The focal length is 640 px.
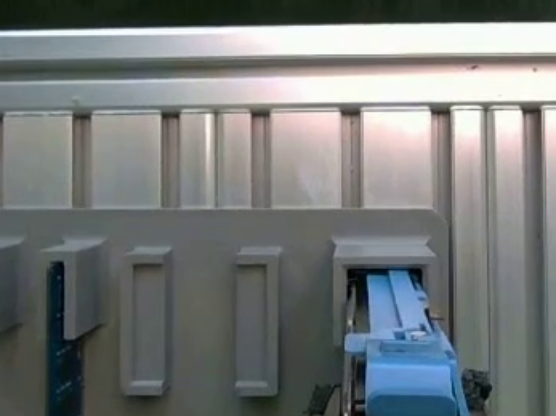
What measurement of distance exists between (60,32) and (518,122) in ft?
0.679

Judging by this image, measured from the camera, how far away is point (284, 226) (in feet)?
0.899

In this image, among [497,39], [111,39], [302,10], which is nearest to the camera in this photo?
[497,39]

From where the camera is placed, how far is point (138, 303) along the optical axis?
0.276m

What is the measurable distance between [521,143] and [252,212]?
0.121 meters

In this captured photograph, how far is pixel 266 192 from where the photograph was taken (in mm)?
282

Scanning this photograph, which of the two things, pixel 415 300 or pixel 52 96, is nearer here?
pixel 415 300

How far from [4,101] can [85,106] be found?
0.037 m

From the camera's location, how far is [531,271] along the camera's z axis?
27.0 centimetres

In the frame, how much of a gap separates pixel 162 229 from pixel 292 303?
63 mm

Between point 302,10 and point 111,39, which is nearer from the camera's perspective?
point 111,39

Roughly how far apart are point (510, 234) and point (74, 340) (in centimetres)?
18.9

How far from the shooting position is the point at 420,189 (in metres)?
0.273

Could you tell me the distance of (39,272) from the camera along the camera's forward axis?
0.287 m

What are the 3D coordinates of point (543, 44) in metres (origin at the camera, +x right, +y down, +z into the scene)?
(0.116, -0.072, 0.262)

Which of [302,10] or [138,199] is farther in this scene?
[302,10]

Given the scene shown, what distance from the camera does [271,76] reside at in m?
0.280

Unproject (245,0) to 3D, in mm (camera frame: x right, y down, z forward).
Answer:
(-56, -361, 1090)

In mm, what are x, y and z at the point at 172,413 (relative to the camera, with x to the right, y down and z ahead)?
(-44, 86, 284)

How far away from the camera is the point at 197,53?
280 millimetres

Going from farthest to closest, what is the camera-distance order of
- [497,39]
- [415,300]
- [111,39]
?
[111,39]
[497,39]
[415,300]

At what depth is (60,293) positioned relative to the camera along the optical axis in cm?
26.5

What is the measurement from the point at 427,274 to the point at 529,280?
0.061 m
